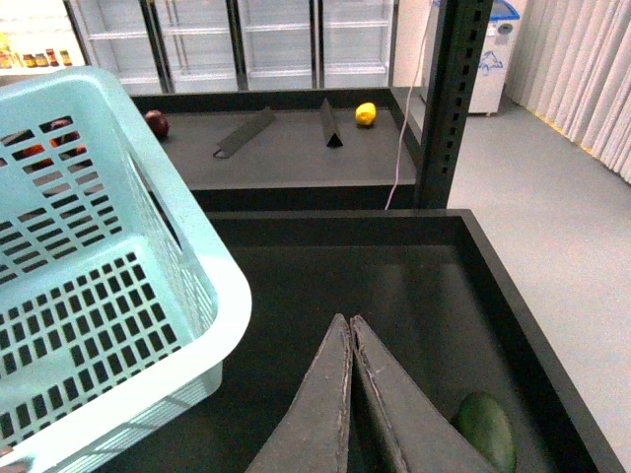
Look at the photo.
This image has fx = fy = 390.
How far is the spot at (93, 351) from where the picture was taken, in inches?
15.0 in.
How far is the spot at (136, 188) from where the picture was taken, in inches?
14.2 in.
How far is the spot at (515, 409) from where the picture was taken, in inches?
19.4 in.
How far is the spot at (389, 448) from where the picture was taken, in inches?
2.5 in.
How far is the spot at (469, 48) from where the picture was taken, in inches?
24.1 in.
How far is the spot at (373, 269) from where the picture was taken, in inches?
28.7 in.
